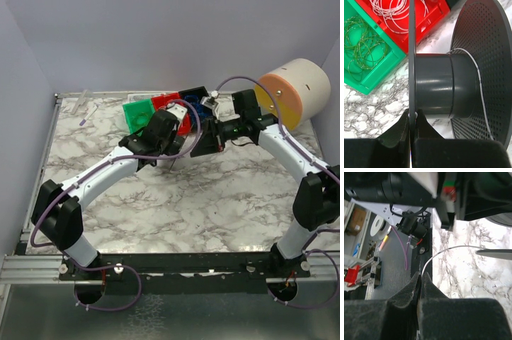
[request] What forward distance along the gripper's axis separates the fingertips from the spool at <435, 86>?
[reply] Around 2.4 centimetres forward.
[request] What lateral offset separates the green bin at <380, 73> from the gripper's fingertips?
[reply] 7.6 centimetres to the left, approximately.
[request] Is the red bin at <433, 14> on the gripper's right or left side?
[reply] Confirmed: right.
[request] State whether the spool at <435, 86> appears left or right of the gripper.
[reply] Easy: right.
